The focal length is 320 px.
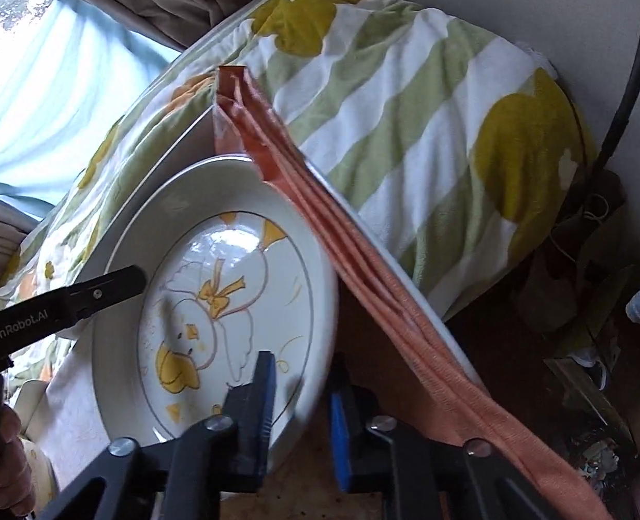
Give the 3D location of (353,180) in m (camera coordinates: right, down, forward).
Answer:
(0.041, -0.096, 0.373)

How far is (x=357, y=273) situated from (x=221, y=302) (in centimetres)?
9.0

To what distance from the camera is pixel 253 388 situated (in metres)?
0.089

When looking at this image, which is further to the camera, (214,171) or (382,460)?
(214,171)

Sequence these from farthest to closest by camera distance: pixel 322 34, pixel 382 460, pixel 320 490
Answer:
1. pixel 322 34
2. pixel 320 490
3. pixel 382 460

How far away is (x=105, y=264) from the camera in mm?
198

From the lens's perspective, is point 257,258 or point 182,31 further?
point 182,31

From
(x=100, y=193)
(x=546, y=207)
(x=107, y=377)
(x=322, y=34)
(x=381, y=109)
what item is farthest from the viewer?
(x=100, y=193)

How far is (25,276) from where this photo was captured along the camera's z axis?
0.927 m

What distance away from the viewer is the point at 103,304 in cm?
14.9

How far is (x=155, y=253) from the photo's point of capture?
181 mm

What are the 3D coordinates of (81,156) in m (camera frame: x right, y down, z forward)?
(-1.047, -0.488, 1.071)

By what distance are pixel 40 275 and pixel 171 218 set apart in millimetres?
1094

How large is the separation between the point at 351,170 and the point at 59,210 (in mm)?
1291

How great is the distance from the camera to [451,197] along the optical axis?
324 mm

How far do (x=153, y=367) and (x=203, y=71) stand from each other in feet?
2.552

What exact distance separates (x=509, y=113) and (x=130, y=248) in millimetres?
388

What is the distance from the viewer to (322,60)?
447 millimetres

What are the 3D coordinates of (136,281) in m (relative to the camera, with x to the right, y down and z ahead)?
(-0.112, 0.012, 0.173)

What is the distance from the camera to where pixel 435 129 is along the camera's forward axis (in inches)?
13.12

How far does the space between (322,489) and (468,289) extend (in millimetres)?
327

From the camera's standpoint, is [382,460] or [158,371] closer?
[382,460]

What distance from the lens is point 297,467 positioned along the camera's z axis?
117mm
